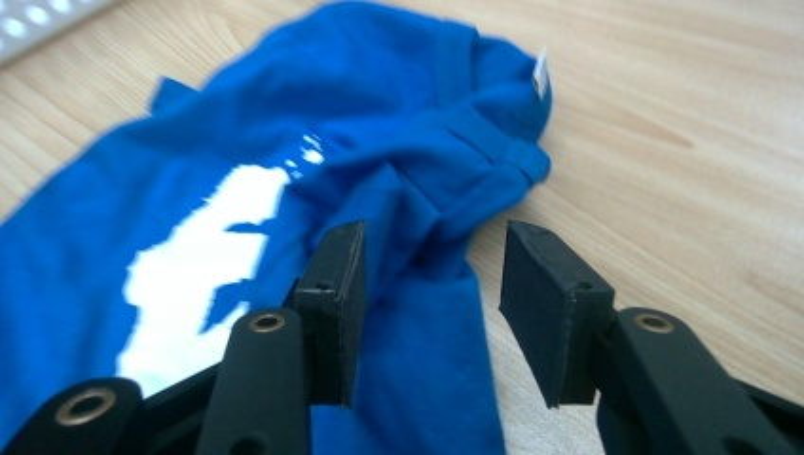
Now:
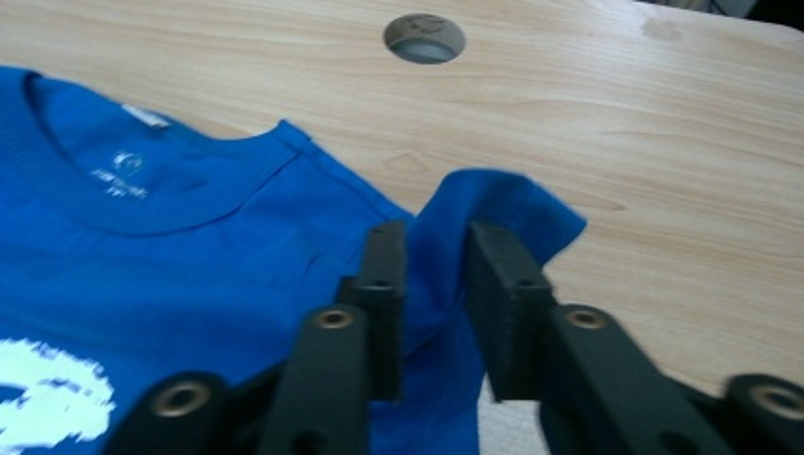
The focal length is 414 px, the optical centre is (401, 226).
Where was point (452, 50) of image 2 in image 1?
out of view
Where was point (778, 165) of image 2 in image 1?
out of view
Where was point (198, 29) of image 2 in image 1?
[609, 18]
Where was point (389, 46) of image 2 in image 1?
out of view
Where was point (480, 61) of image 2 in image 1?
out of view
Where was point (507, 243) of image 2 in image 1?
on the gripper
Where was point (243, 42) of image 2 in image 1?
[662, 40]
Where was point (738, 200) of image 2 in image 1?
out of view
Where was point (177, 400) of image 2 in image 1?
on the gripper
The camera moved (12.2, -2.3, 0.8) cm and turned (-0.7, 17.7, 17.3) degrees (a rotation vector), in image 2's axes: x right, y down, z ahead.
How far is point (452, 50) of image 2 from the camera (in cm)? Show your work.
Same point in image 1: out of view, so can't triangulate
Estimated depth ≈ 24.0 cm
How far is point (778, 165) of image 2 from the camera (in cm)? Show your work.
Same point in image 1: out of view, so can't triangulate
Estimated depth ≈ 20.5 cm
